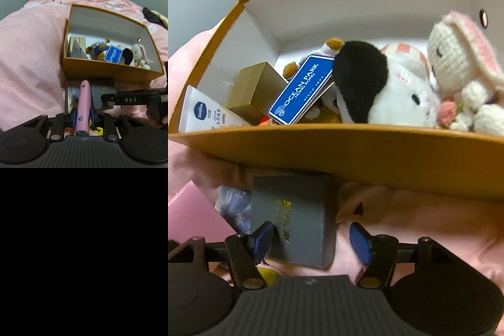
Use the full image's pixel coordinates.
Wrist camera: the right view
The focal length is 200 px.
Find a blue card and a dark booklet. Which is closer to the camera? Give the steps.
Blue card: at (303, 90), depth ≈ 12.9 cm
Dark booklet: at (297, 220), depth ≈ 15.7 cm
Comparison: 12.9 < 15.7
Answer: blue card
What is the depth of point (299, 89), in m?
0.132
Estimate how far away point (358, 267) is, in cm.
15.7
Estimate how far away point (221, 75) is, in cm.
19.4
